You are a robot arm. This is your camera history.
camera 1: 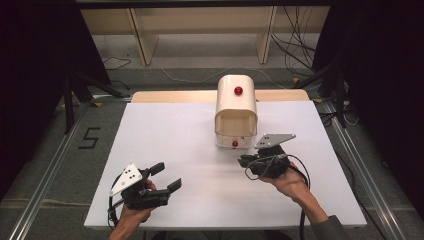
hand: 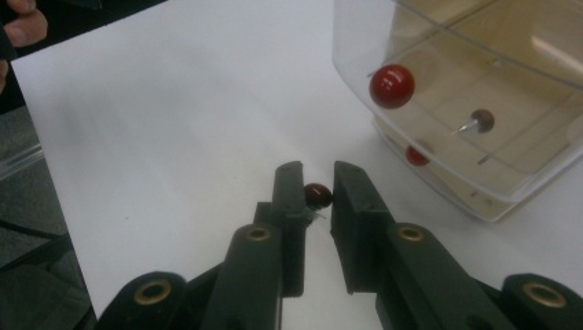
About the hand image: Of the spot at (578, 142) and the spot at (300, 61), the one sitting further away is the spot at (300, 61).
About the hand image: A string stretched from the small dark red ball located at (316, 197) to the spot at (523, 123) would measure 2.8 inches.
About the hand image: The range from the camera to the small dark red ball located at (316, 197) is 3.6 inches.
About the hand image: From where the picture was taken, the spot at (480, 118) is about 4.1 inches away.
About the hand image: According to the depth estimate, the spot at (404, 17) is 4.1 inches from the camera.
